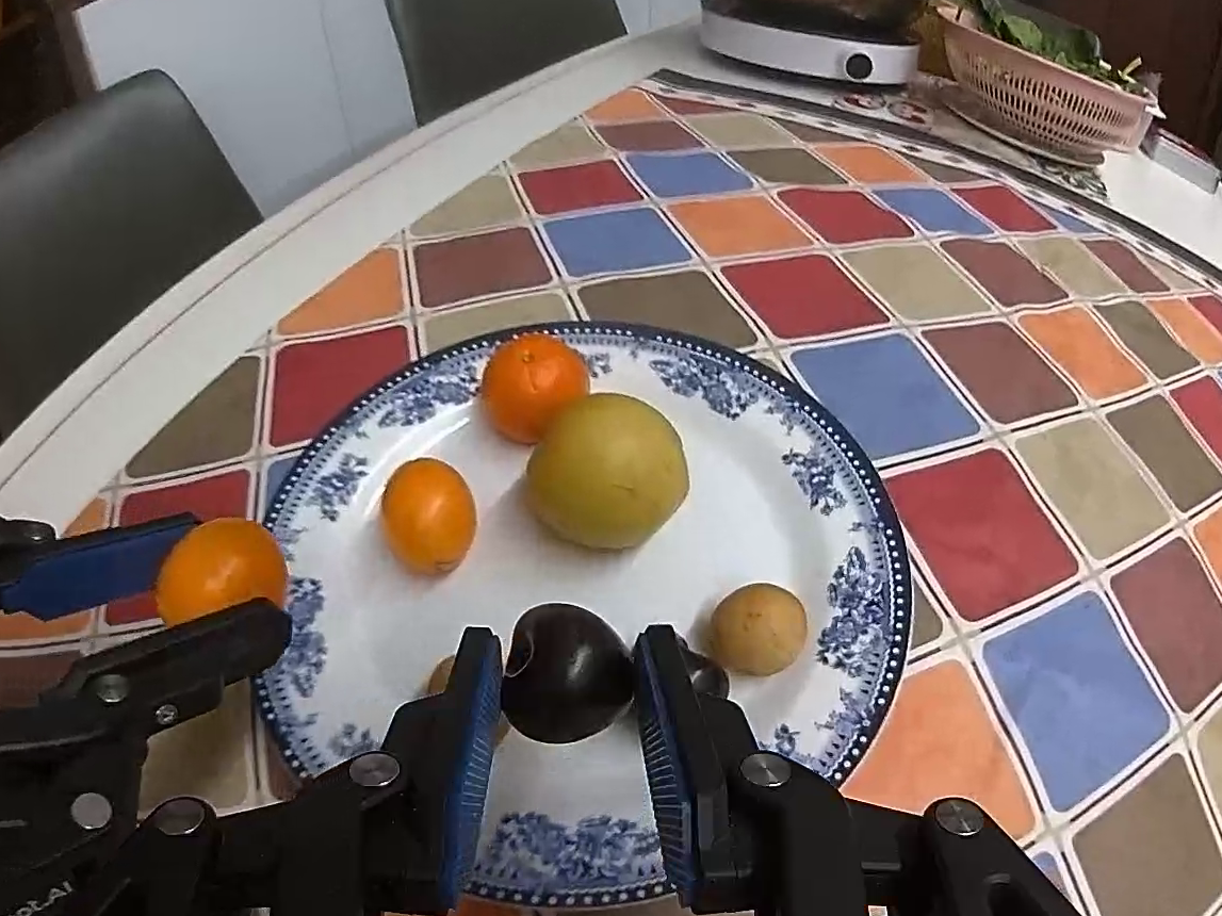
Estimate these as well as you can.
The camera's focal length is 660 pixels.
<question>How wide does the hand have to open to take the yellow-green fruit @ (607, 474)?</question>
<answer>45 mm</answer>
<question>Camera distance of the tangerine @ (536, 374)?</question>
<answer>227 mm</answer>
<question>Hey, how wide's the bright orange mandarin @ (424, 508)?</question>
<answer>30 mm</answer>
